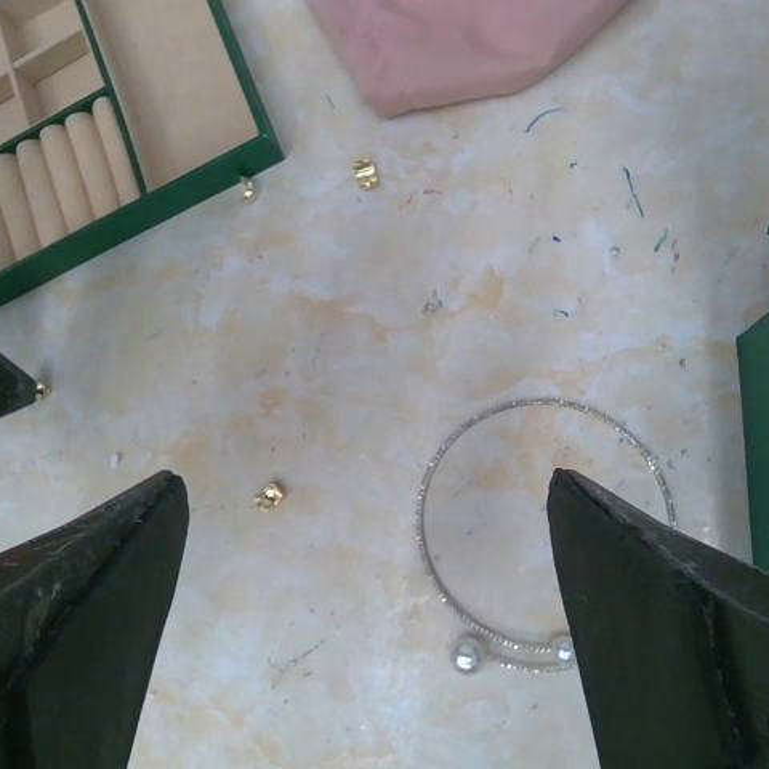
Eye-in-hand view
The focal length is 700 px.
(1) How far ahead of the fingertips, along the gripper's axis, is the green wooden compartment box @ (18, 64)?
Solution: 0.285 m
(2) How far ahead of the fingertips, along the gripper's axis, is the pink cloth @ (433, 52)?
Solution: 0.244 m
(3) Check: the pink cloth lies to the left of the end effector? Answer yes or no.
Solution: No
(4) Does aligning the hand with the green wooden compartment box @ (18, 64) involve moving right? Answer yes or no.
Solution: No
